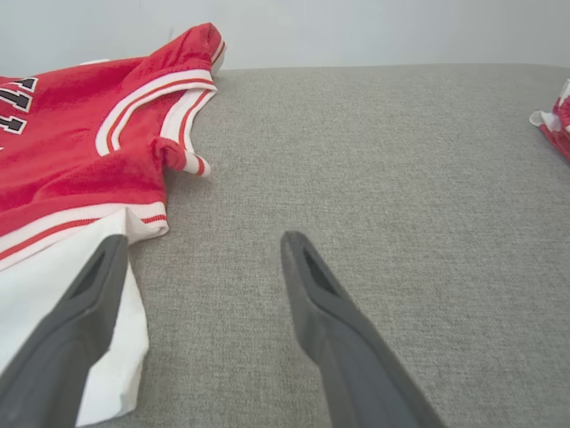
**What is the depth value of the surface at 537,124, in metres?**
0.308 metres

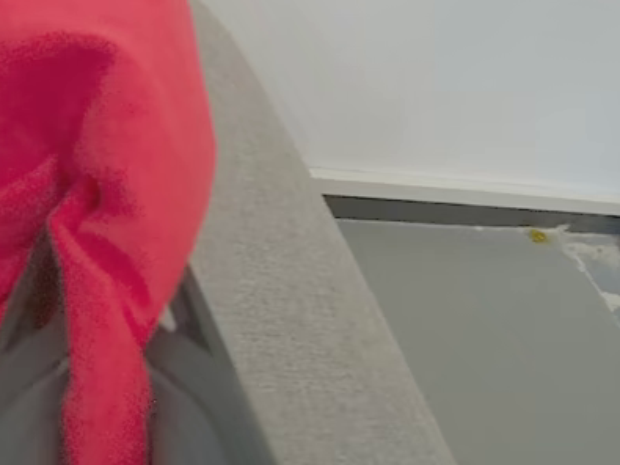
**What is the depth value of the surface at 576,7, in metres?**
0.714 metres

